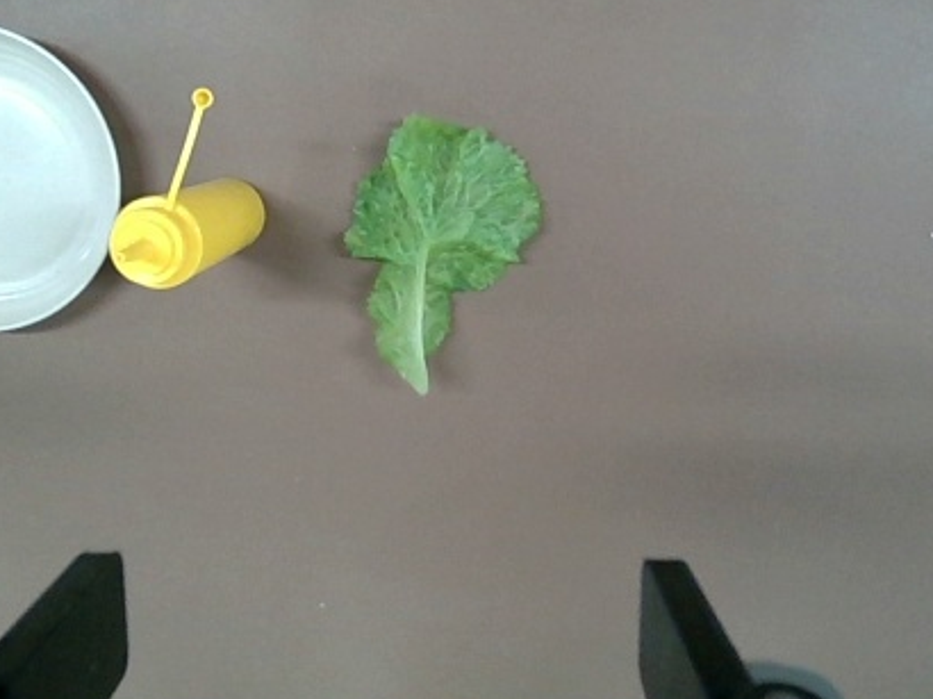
EE-frame vertical error the leaf - Up: 4.4cm
EE-frame vertical error the yellow squeeze bottle - Up: 3.9cm
TCP to the yellow squeeze bottle along tool axis - 27.7cm
